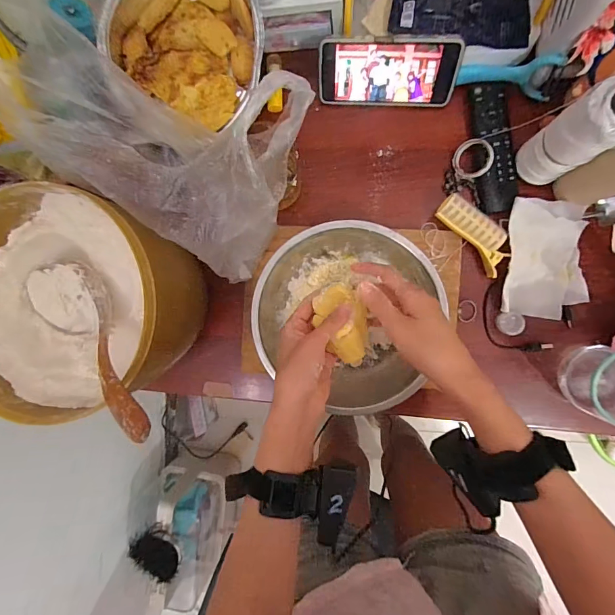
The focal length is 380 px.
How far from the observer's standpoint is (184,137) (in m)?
0.37

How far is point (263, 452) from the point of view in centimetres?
34.5

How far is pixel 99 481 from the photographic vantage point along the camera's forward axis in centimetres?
99.8

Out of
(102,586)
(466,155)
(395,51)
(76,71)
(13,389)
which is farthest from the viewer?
(102,586)

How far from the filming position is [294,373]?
36.1cm

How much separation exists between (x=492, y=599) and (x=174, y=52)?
69.4cm

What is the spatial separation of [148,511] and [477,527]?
1010 millimetres

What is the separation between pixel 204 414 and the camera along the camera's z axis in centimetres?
123.3

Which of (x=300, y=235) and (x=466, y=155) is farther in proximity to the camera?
(x=466, y=155)

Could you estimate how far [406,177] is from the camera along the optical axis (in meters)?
0.51

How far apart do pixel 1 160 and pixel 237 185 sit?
1.290ft

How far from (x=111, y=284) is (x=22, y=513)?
69.8 cm

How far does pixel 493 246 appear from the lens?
0.47 m

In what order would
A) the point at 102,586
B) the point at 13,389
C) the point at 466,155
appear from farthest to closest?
1. the point at 102,586
2. the point at 466,155
3. the point at 13,389

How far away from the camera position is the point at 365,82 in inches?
18.79

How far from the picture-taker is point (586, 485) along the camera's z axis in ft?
3.99

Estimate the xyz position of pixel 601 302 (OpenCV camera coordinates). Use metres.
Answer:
(0.367, -0.008, 0.491)

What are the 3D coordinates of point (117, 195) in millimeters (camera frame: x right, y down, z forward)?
(-173, -102, 328)

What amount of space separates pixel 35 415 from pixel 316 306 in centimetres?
32.1

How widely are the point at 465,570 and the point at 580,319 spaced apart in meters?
0.34

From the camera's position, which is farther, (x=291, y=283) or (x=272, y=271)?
(x=291, y=283)

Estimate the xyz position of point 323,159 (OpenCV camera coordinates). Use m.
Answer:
(0.020, -0.205, 0.513)
